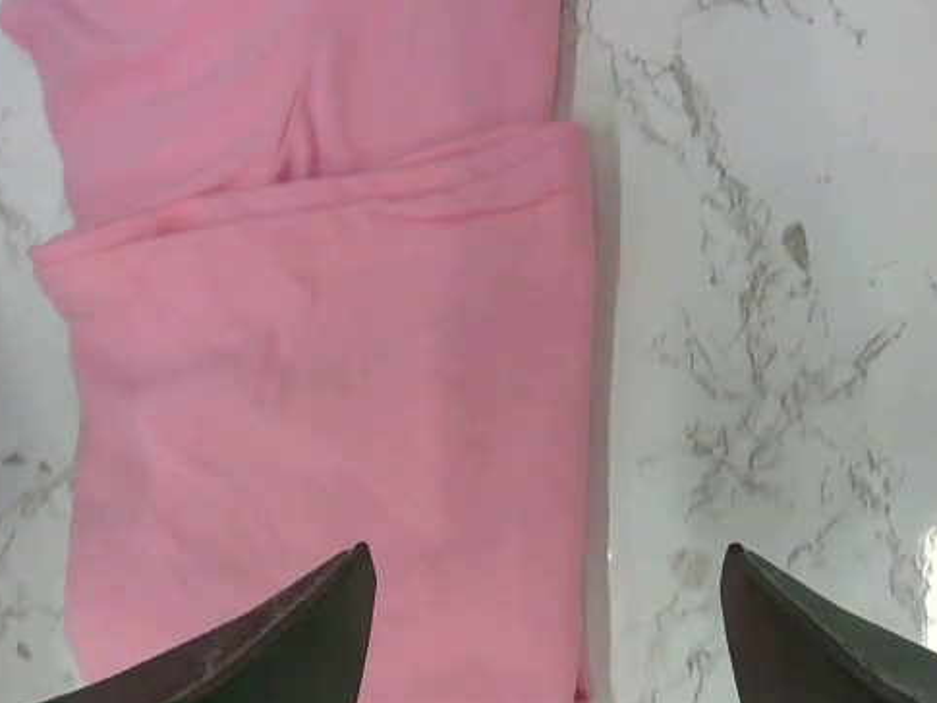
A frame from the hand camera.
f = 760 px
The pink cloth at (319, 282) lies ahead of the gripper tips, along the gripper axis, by 0.14 meters.
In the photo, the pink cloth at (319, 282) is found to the left of the gripper.
